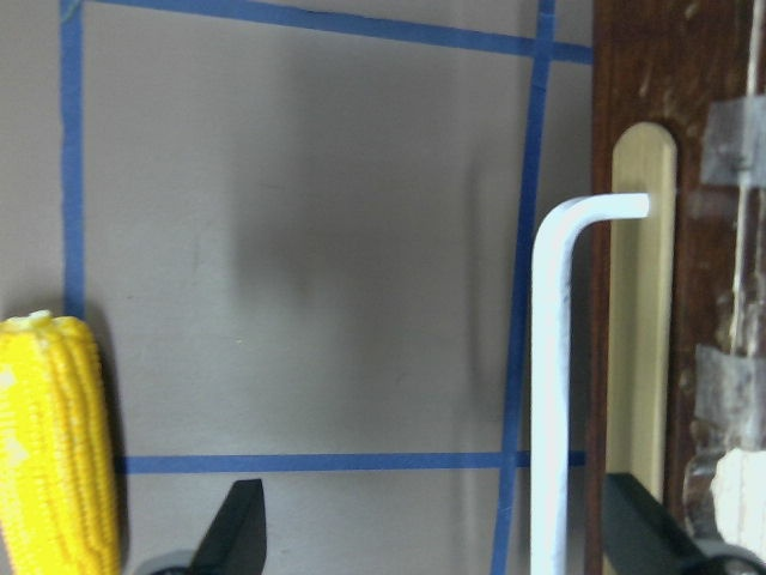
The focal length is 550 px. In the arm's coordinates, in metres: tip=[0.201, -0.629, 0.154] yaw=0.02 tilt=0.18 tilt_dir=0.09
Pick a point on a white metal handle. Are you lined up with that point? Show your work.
White metal handle: at (576, 215)
Going straight down, the gripper lands at: (359, 364)
Gap right in the picture ≈ 0.051 m
Gap up in the picture ≈ 0.078 m
Picture right, in the arm's axes = (cos(yaw), sin(yaw)) = (cos(0.02), sin(0.02)) = (1.000, 0.020)
Picture up, in the arm's axes = (-sin(yaw), cos(yaw)) = (-0.020, 1.000)
Move = gap right · picture right + gap up · picture up = 0.051 · (1.000, 0.020) + 0.078 · (-0.020, 1.000) = (0.049, 0.079) m
Goal = tip + move = (0.201, -0.629) + (0.049, 0.079) = (0.250, -0.550) m
Distance to move = √(0.049² + 0.079²) = 0.093 m
Lined up (within 0.02 m)? 0.093 ≥ 0.02, so no
